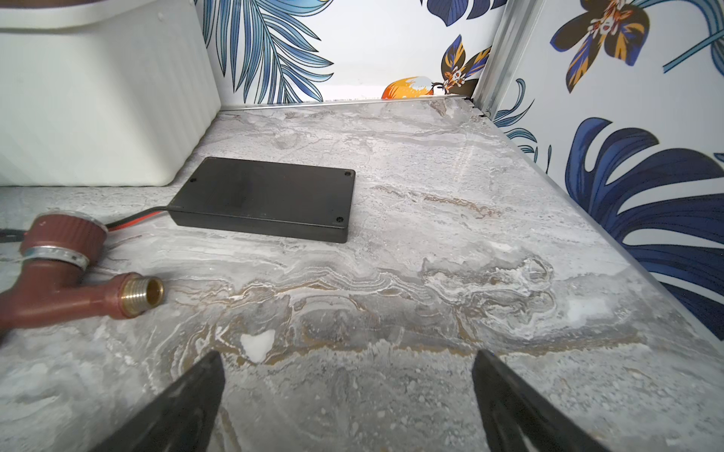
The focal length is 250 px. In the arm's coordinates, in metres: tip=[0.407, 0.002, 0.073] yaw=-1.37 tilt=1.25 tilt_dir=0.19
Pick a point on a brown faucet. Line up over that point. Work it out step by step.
Brown faucet: at (54, 305)
Spot straight below the gripper: (347, 407)
Offset right in the image ≈ -0.178 m
Offset up in the image ≈ 0.041 m
Image right, in the arm's axes = (cos(yaw), sin(yaw)) = (cos(-1.37), sin(-1.37)) = (0.199, -0.980)
Image up, in the arm's axes = (-sin(yaw), cos(yaw)) = (0.980, 0.199)
Move = offset right × image right + offset up × image up = -0.178 × (0.199, -0.980) + 0.041 × (0.980, 0.199) = (0.005, 0.183) m
New position = tip + move = (0.407, 0.002) + (0.005, 0.183) = (0.412, 0.185) m
Distance to move = √(0.005² + 0.183²) = 0.183 m
Already lined up (within 0.02 m)? 0.183 ≥ 0.02, so no
